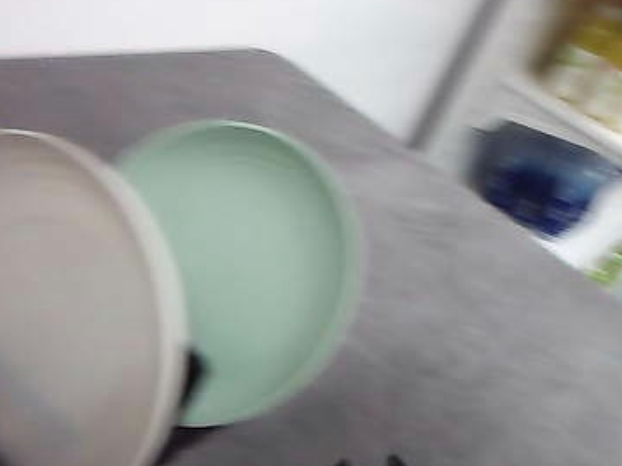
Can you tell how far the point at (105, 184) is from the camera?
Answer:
Somewhere near 378 mm.
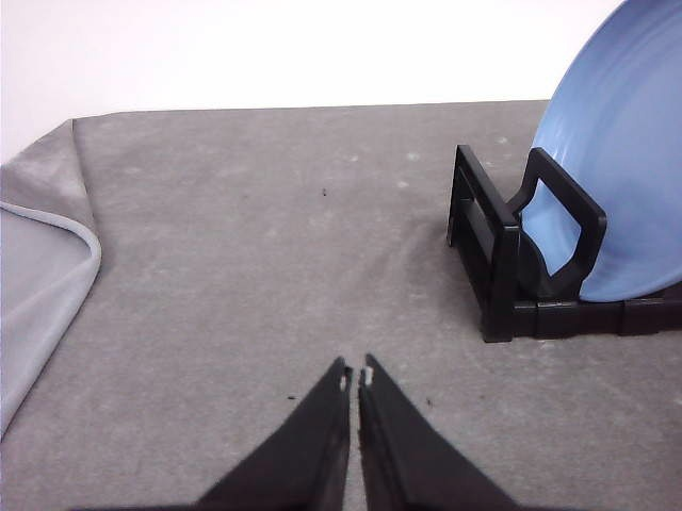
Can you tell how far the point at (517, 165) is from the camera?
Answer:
Somewhere near 493 mm.
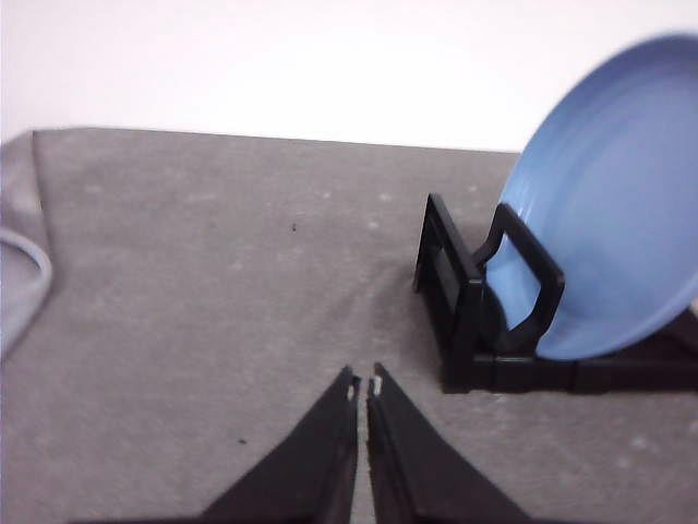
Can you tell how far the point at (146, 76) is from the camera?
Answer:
Somewhere near 649 mm.
